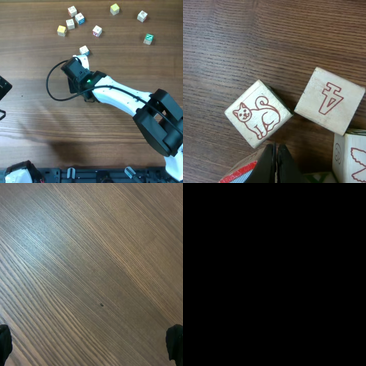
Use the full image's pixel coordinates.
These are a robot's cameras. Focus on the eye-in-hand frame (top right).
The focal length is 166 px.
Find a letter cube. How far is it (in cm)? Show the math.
Pixel: (330, 100)
Edge pixels: (305, 87), (354, 112)
Span in the image = √((354 − 305)² + (112 − 87)²) = 55 px
Physical span ≈ 3.0 cm
Distance = focal length × physical span / span in the image = 166 × 3.0 / 55 = 9.1 cm
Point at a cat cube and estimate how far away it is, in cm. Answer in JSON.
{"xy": [259, 116], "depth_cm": 9.7}
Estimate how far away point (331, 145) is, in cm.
11.9
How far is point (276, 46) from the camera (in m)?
0.13
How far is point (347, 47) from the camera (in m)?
0.12
